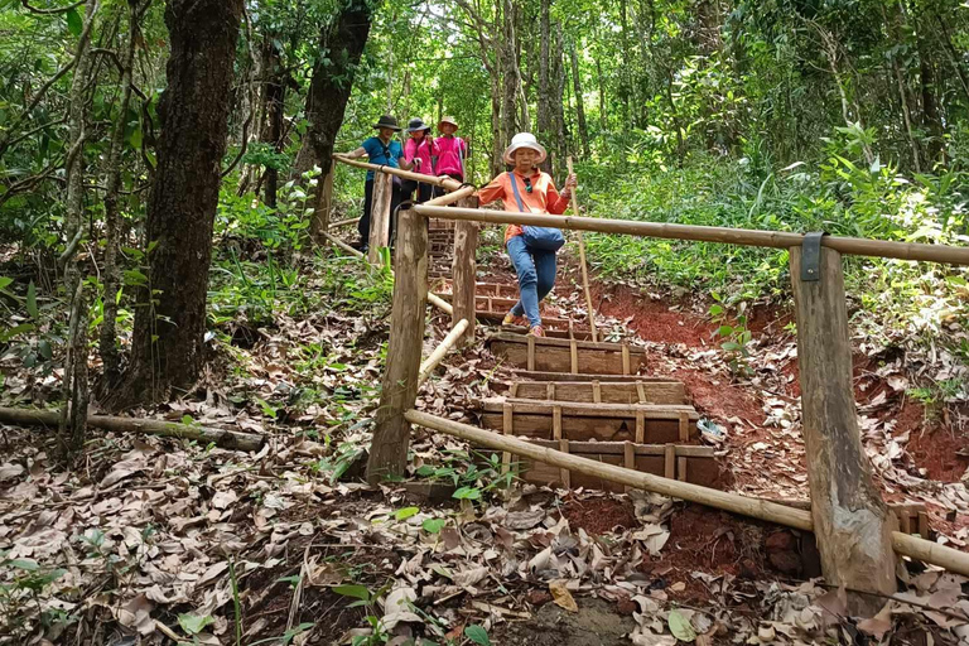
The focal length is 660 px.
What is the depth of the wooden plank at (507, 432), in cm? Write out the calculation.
Edges: (508, 402), (506, 472)
True size ≈ 35.5 cm
Apparent size = √((508 - 506)² + (472 - 402)²) = 70 px
Depth = focal length × true size / apparent size = 660 × 35.5 / 70 = 334.7 cm
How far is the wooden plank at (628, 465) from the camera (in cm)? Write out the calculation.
Edges: (628, 441), (630, 490)
True size ≈ 22.7 cm
Apparent size = √((630 - 628)² + (490 - 441)²) = 49 px
Depth = focal length × true size / apparent size = 660 × 22.7 / 49 = 305.8 cm
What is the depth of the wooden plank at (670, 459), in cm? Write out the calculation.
Edges: (669, 444), (669, 478)
True size ≈ 16.0 cm
Apparent size = 478 - 444 = 34 px
Depth = focal length × true size / apparent size = 660 × 16.0 / 34 = 310.6 cm
